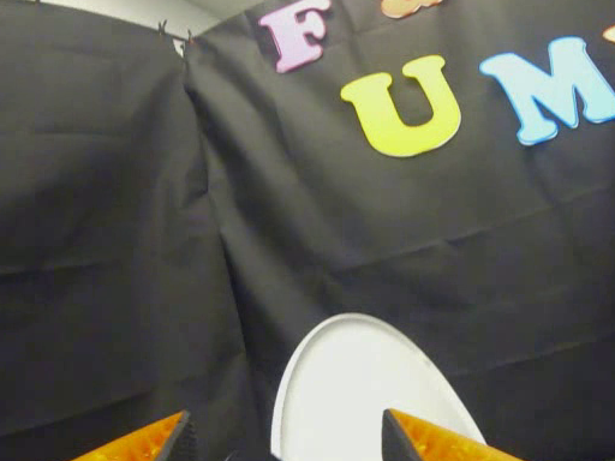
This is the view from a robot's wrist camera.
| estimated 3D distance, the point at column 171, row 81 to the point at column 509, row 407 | 1723 mm |
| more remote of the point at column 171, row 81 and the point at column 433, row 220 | the point at column 171, row 81 |
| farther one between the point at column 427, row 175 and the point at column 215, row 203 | the point at column 215, row 203 |
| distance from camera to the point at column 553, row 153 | 927 mm |
